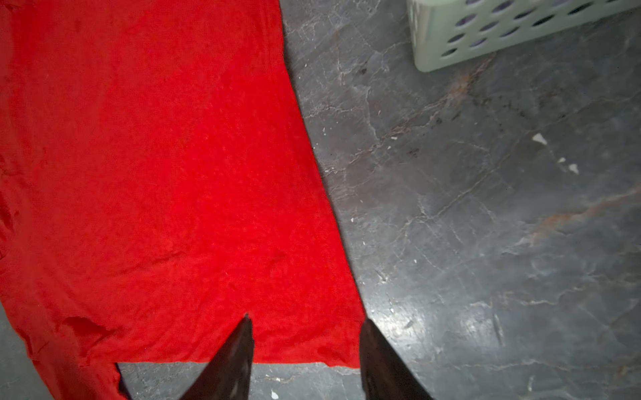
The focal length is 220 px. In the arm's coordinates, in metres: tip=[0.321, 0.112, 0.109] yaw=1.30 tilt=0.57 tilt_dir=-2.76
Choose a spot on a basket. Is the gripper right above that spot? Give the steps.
Basket: pixel (459, 29)
Going straight down, the gripper lands at: (348, 262)
Error right in the image ≈ 0.063 m
Error up in the image ≈ 0.128 m
Image right, in the arm's axes = (cos(yaw), sin(yaw)) = (cos(1.30), sin(1.30)) = (0.267, 0.964)
Image up, in the arm's axes = (-sin(yaw), cos(yaw)) = (-0.964, 0.267)
Move = error right * image right + error up * image up = 0.063 * (0.267, 0.964) + 0.128 * (-0.964, 0.267) = (-0.107, 0.095) m
Goal = tip + move = (0.321, 0.112) + (-0.107, 0.095) = (0.214, 0.207) m
Distance to move = sqrt((-0.107)^2 + 0.095^2) = 0.143 m
Lined up (within 0.02 m)? 0.143 >= 0.02, so no
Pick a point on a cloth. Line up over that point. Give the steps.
Cloth: pixel (168, 224)
Going straight down, the gripper lands at: (348, 262)
Error right in the image ≈ -0.202 m
Error up in the image ≈ 0.021 m
Image right, in the arm's axes = (cos(yaw), sin(yaw)) = (cos(1.30), sin(1.30)) = (0.267, 0.964)
Image up, in the arm's axes = (-sin(yaw), cos(yaw)) = (-0.964, 0.267)
Move = error right * image right + error up * image up = -0.202 * (0.267, 0.964) + 0.021 * (-0.964, 0.267) = (-0.074, -0.189) m
Goal = tip + move = (0.321, 0.112) + (-0.074, -0.189) = (0.247, -0.077) m
Distance to move = sqrt((-0.074)^2 + (-0.189)^2) = 0.203 m
Lined up to begin with (within 0.02 m)? 0.203 >= 0.02, so no
